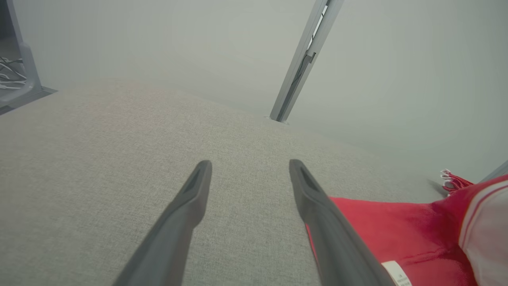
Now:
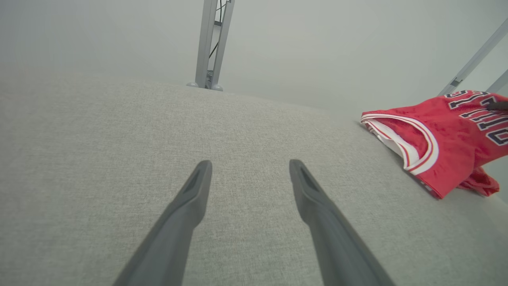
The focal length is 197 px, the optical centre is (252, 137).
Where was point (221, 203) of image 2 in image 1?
hidden
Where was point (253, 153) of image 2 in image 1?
[322, 171]
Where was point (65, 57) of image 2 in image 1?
[187, 86]
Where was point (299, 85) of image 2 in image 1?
[357, 130]
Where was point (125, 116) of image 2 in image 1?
[246, 133]
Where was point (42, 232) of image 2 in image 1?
[223, 181]
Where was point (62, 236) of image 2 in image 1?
[231, 184]
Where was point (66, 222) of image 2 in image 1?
[232, 179]
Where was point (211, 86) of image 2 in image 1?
[280, 121]
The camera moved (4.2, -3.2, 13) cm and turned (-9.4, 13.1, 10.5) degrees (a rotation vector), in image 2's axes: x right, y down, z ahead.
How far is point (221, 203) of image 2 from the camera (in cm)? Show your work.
Same point in image 1: hidden, so can't triangulate
Estimated depth ≈ 16.2 cm
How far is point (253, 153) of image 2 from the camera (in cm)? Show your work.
Same point in image 1: (322, 171)
Lens distortion: small
Without the rotation = (322, 171) rotated by (9.4, -13.1, -10.5) degrees = (276, 129)
Shift in y = 129 − 153 = -24 px
Pixels from centre = 129 − 137 = -8 px
Depth = (focal length × move down − pixels from centre × move ahead) ÷ shift = (197 × (-3.2) − (-8) × 13) ÷ (-24) = (-630.4 − (-104)) ÷ (-24) = -526.4 ÷ (-24) = 21.9 cm
